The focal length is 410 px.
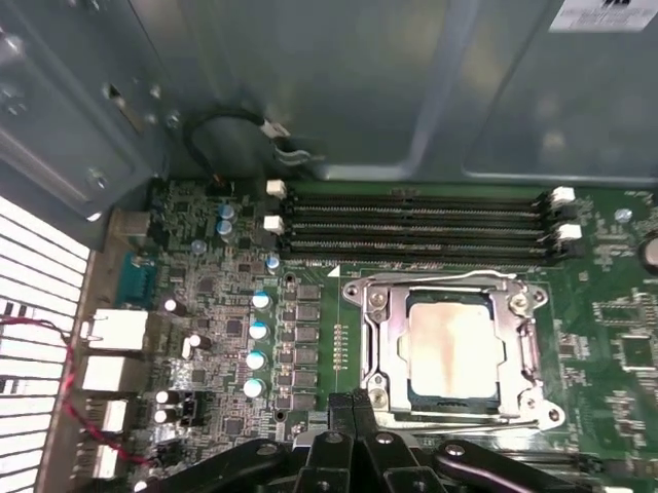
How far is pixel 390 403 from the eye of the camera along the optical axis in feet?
0.606

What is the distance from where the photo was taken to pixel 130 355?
0.584 feet

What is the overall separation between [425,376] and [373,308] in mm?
39

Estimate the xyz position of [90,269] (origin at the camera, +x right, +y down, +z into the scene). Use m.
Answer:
(-0.103, 0.008, 0.178)

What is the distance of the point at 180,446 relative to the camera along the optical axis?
0.184 m

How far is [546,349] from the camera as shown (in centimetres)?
19.6

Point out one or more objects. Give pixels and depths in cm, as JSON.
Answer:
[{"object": "case wall", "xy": [339, 82], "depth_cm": 16.3}, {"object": "locking levers", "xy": [432, 275], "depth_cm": 20.7}, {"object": "green motherboard", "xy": [637, 339], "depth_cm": 19.7}, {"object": "cpu cover", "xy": [522, 306], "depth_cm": 19.9}]

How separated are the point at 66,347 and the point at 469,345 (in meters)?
0.174

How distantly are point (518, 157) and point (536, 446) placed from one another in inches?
5.39

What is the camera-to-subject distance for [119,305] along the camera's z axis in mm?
197

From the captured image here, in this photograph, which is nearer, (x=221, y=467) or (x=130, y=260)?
(x=221, y=467)

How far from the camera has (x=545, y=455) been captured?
0.180m

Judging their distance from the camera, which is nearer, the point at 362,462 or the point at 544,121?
the point at 362,462

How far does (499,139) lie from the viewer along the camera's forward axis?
19.1 cm

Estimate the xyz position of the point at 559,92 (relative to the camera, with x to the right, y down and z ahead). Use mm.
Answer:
(92, -63, 160)

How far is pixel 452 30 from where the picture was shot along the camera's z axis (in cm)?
13.5

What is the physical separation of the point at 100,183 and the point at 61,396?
0.086m
